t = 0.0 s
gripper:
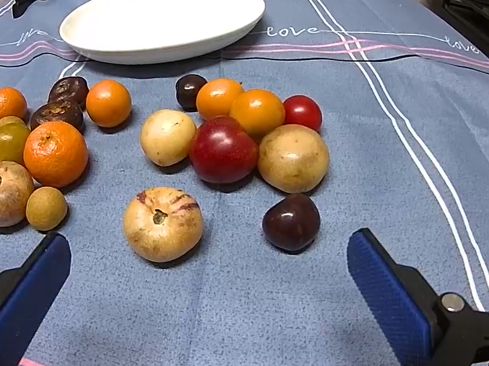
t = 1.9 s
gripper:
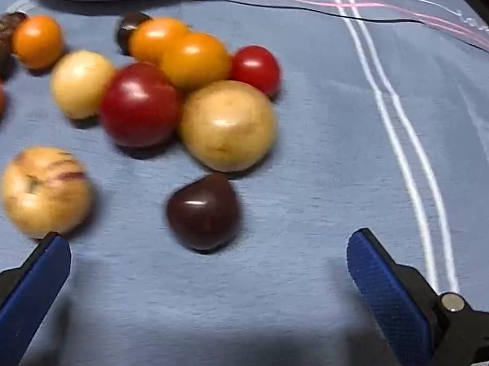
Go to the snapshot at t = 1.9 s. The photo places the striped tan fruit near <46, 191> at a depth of 0.12m.
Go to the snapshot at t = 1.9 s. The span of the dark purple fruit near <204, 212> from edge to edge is 0.03m.
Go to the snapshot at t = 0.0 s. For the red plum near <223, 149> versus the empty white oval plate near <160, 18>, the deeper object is the empty white oval plate.
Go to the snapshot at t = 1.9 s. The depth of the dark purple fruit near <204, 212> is 0.12m.
